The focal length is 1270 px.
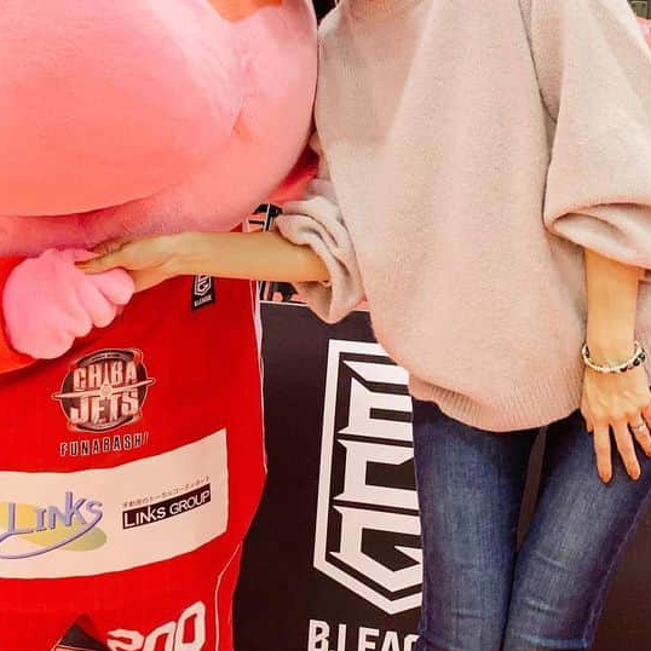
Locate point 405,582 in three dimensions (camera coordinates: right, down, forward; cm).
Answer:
(15, 48, 239)

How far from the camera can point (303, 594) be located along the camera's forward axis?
2448 millimetres

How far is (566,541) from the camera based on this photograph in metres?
1.52

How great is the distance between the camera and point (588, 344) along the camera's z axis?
149cm

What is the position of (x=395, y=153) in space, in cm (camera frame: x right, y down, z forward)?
(8, -20, 150)

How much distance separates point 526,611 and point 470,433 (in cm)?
22

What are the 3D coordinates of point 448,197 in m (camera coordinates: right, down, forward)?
(0.14, -0.15, 1.48)

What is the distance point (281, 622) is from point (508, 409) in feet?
3.67

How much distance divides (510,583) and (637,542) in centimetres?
83

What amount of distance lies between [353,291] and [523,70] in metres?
0.34

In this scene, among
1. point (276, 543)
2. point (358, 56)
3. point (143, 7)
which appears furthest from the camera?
point (276, 543)

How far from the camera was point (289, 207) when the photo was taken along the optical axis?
64.3 inches

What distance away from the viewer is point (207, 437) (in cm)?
185

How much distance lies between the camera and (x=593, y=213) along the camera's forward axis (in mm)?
1428

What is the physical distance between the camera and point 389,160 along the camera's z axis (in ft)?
4.96

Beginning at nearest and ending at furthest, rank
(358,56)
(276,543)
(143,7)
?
(143,7) → (358,56) → (276,543)

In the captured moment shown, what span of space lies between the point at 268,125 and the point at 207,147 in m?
0.13

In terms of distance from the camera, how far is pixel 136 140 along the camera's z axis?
1379 millimetres

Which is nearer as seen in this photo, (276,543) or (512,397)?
(512,397)

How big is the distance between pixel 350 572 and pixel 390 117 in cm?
113

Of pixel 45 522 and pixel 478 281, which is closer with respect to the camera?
pixel 478 281

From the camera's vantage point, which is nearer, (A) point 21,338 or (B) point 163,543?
(A) point 21,338

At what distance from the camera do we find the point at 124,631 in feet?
6.29
